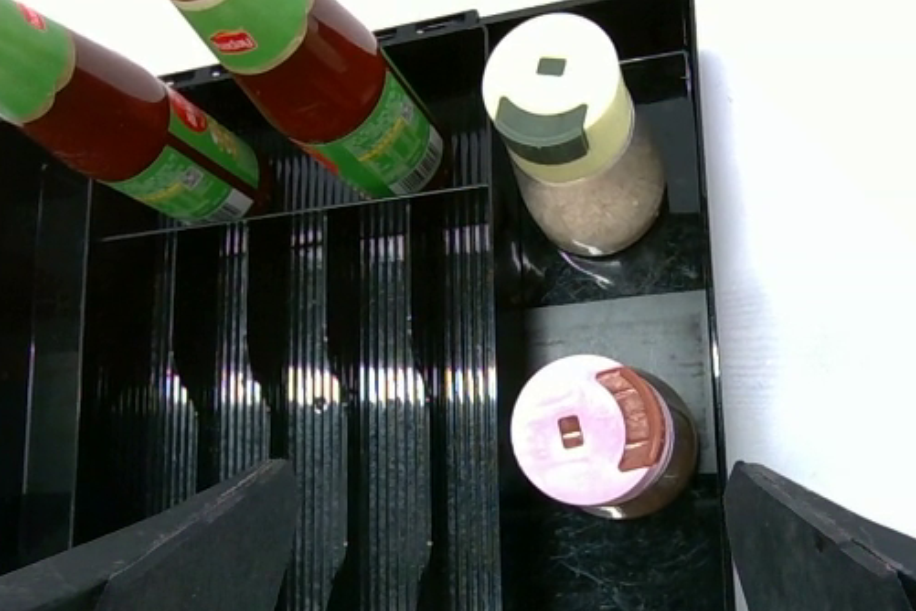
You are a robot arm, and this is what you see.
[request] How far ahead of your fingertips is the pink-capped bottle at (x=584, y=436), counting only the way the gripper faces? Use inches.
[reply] approximately 1.9 inches
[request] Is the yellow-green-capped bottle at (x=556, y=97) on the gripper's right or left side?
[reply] right
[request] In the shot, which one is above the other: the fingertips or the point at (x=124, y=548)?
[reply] the fingertips
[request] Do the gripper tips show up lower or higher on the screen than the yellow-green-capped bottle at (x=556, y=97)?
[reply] lower
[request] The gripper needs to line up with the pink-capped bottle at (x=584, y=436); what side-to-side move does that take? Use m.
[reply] right by 0.023 metres
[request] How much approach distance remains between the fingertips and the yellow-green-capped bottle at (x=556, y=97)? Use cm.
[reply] approximately 14.3 centimetres
